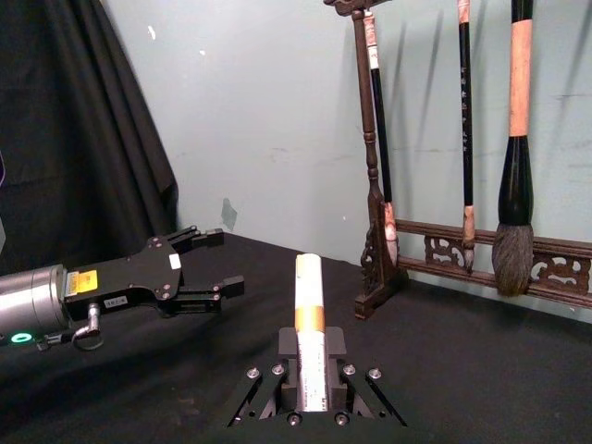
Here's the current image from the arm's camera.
### At what distance from the camera does the surface at 28,65 appear?
(A) 44.5 inches
(B) 30.6 inches
B

### Which sits further from the lens, the surface at 161,361 or the surface at 291,40?
(A) the surface at 161,361
(B) the surface at 291,40
B

### Tell me the distance from the viewpoint to the surface at 55,214.
(A) 49.6 inches
(B) 32.7 inches
B

### what is distance of the surface at 187,342 to the camera
(A) 31.0 inches
(B) 17.3 inches
B

